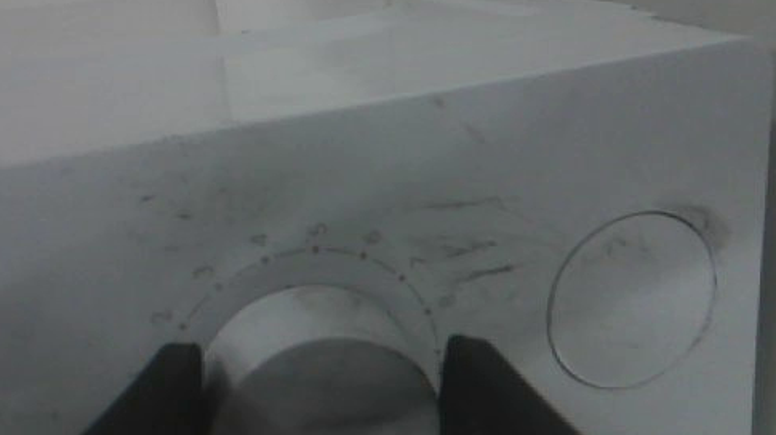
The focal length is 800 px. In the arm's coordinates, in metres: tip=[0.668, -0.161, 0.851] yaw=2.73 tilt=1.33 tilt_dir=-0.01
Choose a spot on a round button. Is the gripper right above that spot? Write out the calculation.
Round button: pixel (634, 301)
Going straight down, the gripper lands at: (319, 397)
Offset right in the image ~ -0.012 m (as if seen from straight overhead; perspective puts the point's pixel right of the landing spot)
Offset up in the image ~ -0.011 m (as if seen from straight overhead; perspective puts the point's pixel above the landing spot)
Image right, in the arm's axes = (cos(yaw), sin(yaw)) = (cos(2.73), sin(2.73)) = (-0.916, 0.400)
Image up, in the arm's axes = (-sin(yaw), cos(yaw)) = (-0.400, -0.916)
Move = offset right * image right + offset up * image up = -0.012 * (-0.916, 0.400) + (-0.011) * (-0.400, -0.916) = (0.015, 0.005) m
Goal = tip + move = (0.668, -0.161) + (0.015, 0.005) = (0.683, -0.156) m
Length of the move = sqrt(0.015**2 + 0.005**2) = 0.016 m
Lined up (within 0.02 m)? 0.016 < 0.02, so yes
